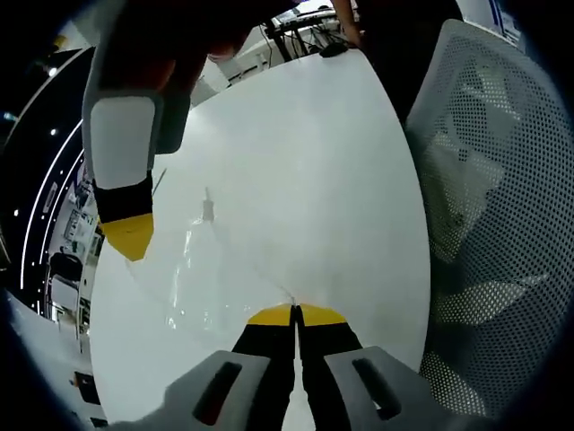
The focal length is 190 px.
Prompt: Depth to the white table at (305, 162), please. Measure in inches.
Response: It's about 9.1 inches away.

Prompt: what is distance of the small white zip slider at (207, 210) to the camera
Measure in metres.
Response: Estimated at 0.269 metres.

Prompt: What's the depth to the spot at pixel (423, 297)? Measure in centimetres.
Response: Maybe 11.3 centimetres.

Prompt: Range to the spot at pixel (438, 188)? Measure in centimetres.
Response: 14.5 centimetres, roughly.

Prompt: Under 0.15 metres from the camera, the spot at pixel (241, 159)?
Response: No.

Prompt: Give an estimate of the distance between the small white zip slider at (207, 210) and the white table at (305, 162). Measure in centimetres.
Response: Around 16.2 centimetres, point to point.

